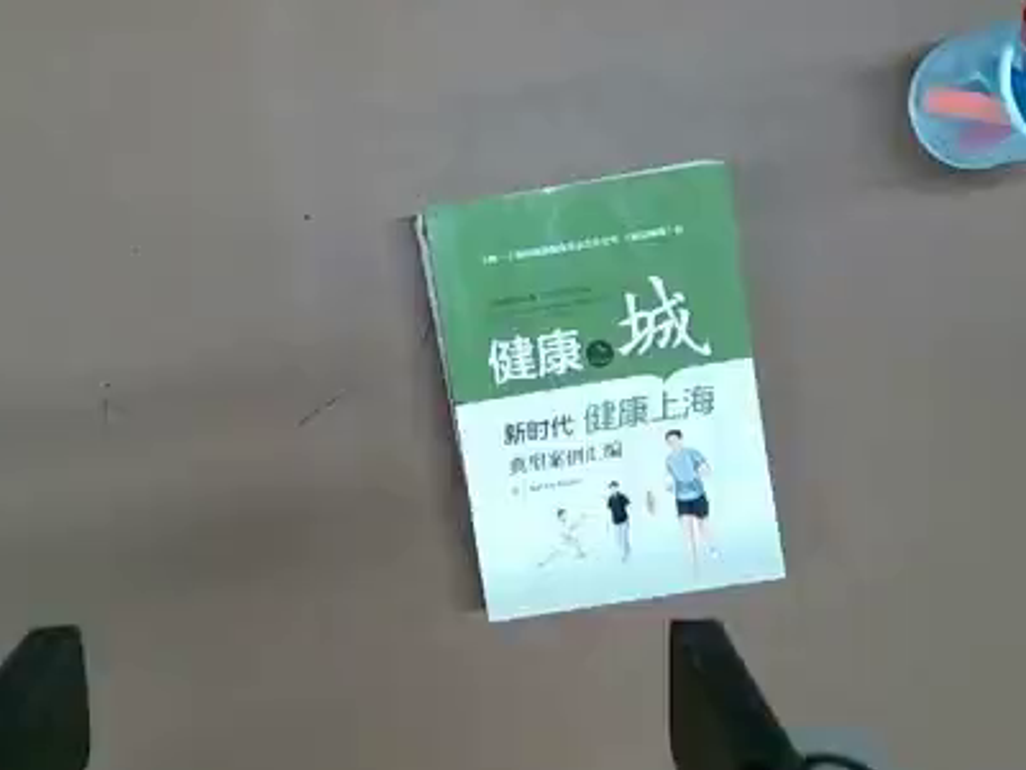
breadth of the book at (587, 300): 172 mm
